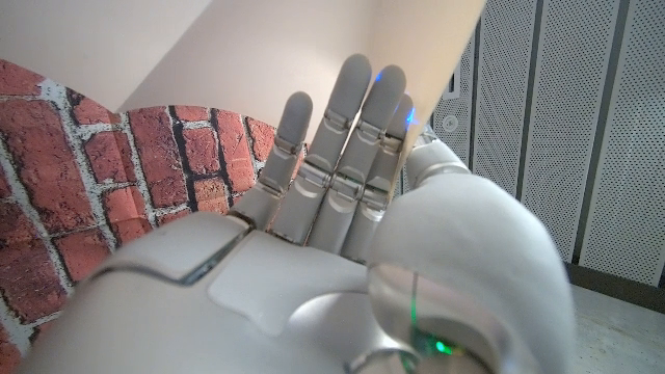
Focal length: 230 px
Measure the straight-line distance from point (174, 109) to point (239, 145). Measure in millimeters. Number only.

128

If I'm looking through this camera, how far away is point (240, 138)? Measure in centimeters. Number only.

50.9

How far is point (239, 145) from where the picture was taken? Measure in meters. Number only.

0.508

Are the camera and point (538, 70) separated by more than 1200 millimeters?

No.

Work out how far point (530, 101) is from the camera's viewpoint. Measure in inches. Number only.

34.7

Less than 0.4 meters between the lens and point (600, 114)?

No.

